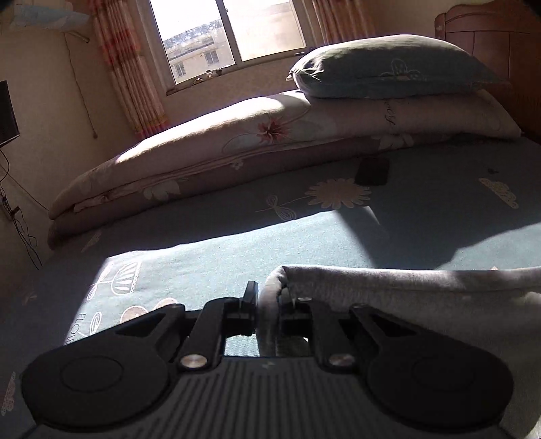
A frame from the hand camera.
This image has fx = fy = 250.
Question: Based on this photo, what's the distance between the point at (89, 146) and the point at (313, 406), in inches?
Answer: 92.5 in

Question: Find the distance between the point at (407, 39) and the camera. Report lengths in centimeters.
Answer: 52.9 cm

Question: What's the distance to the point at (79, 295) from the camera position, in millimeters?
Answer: 465 mm

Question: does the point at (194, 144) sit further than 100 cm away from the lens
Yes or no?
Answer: No

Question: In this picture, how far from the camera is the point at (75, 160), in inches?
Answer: 58.9 in

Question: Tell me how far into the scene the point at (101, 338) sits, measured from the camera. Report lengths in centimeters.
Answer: 6.3 cm

